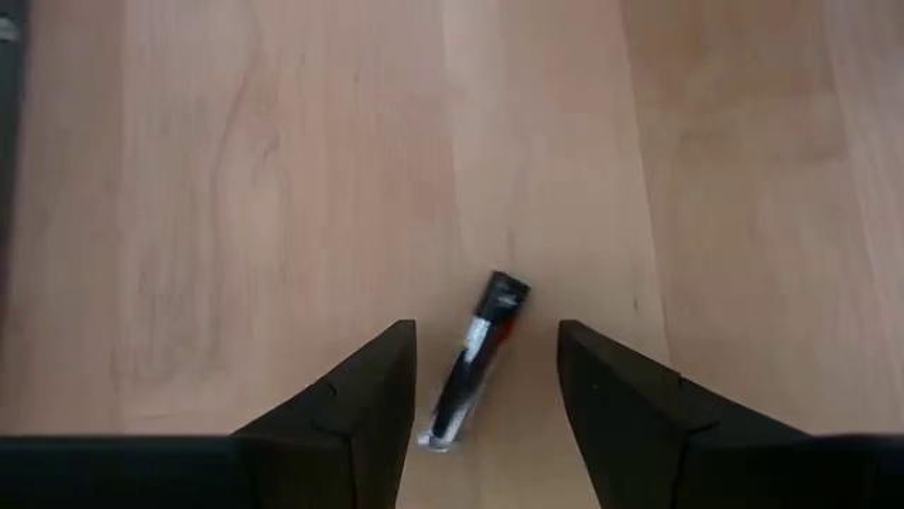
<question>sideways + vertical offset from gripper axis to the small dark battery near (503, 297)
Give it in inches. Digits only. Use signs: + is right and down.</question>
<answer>(0.0, -0.5)</answer>
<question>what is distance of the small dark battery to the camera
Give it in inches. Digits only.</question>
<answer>4.1</answer>
